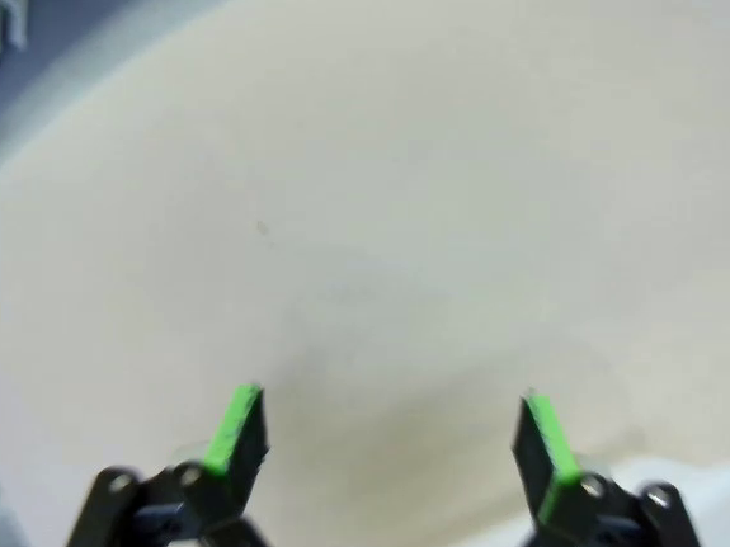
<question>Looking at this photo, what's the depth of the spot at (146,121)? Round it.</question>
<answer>Roughly 29 centimetres.</answer>
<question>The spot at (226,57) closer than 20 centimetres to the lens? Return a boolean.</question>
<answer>false</answer>
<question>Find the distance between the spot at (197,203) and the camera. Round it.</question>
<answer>28 centimetres, roughly.</answer>
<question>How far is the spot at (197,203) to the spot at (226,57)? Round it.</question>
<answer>11 centimetres</answer>
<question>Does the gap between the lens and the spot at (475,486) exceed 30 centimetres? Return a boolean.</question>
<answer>false</answer>
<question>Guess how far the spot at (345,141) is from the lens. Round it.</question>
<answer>Close to 27 centimetres.</answer>
